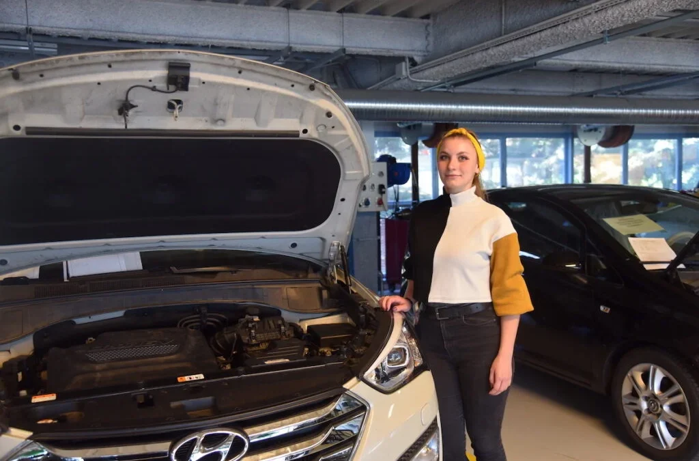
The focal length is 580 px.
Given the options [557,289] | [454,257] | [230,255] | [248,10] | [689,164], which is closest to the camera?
[454,257]

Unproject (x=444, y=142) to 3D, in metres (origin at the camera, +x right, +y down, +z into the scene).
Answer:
(0.33, -0.31, 2.05)

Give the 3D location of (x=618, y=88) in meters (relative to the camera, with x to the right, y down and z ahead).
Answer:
(3.44, -1.82, 7.44)

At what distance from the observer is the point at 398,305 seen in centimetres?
221

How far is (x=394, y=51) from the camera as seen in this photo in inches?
201

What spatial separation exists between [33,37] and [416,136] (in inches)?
241

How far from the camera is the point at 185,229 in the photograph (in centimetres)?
261

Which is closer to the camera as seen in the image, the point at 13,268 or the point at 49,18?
the point at 13,268

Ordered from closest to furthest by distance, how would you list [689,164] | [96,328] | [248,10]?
1. [96,328]
2. [248,10]
3. [689,164]

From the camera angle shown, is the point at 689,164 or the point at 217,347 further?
the point at 689,164

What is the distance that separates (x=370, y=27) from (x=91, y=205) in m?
3.23

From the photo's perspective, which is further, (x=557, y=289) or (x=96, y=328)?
(x=557, y=289)

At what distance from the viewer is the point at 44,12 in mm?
3939

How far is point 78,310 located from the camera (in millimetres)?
2379

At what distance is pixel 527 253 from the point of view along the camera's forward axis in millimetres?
3859

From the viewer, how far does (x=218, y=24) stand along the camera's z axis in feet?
14.4

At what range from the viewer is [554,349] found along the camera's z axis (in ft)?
11.4

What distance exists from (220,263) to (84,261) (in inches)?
23.5

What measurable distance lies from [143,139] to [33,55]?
3.07 m

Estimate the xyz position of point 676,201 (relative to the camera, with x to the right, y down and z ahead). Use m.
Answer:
(2.14, -0.19, 3.79)

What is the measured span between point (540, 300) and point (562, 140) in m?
10.6

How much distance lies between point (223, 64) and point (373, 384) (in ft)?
3.99

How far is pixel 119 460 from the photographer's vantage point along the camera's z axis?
155cm
